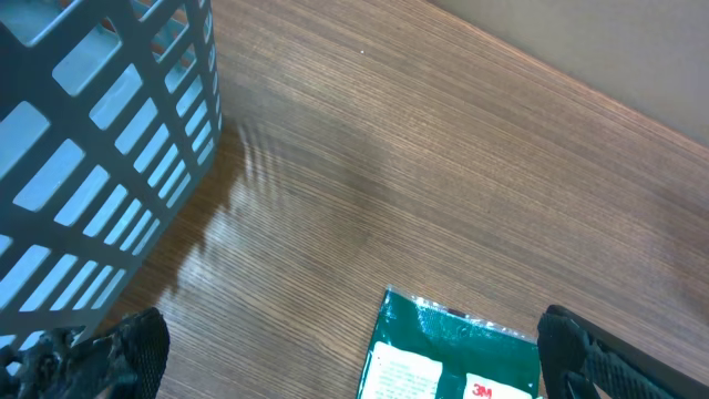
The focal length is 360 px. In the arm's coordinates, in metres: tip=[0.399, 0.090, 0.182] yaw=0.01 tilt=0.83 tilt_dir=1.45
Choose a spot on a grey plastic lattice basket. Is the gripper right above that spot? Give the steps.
Grey plastic lattice basket: pixel (112, 116)
Spot straight below the gripper: (315, 334)
Error right in the image ≈ -0.094 m
Error up in the image ≈ 0.080 m
Image right, in the arm's axes = (cos(yaw), sin(yaw)) = (cos(0.01), sin(0.01)) = (1.000, 0.010)
Image up, in the arm's axes = (-sin(yaw), cos(yaw)) = (-0.010, 1.000)
Move = error right * image right + error up * image up = -0.094 * (1.000, 0.010) + 0.080 * (-0.010, 1.000) = (-0.095, 0.079) m
Goal = tip + move = (0.399, 0.090) + (-0.095, 0.079) = (0.304, 0.169) m
Length of the move = sqrt((-0.095)^2 + 0.079^2) = 0.124 m
Lined up (within 0.02 m)? 0.124 >= 0.02, so no
